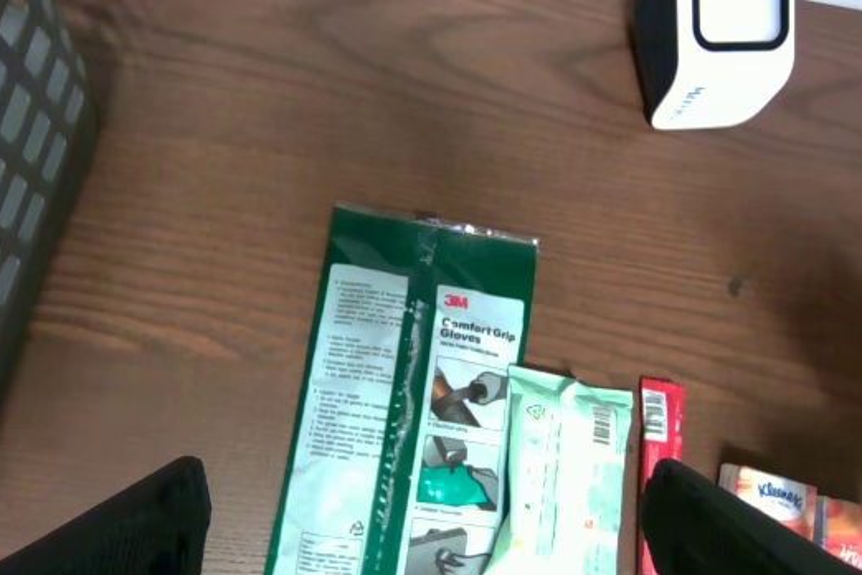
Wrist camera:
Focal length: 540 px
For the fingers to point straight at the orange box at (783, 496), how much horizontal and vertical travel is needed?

The in-plane displacement between the gripper axis and the orange box at (783, 496) amounts to 222 mm to the right and 180 mm down.

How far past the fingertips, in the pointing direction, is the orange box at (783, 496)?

Counting only the direction the gripper points, the orange box at (783, 496) is ahead of the jaw tips by 168 mm.

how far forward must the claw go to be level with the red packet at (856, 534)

Measured along the approach axis, the fingertips are short of the red packet at (856, 534) by 155 mm.

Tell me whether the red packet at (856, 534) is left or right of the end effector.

To center on the red packet at (856, 534), the arm must translate right.

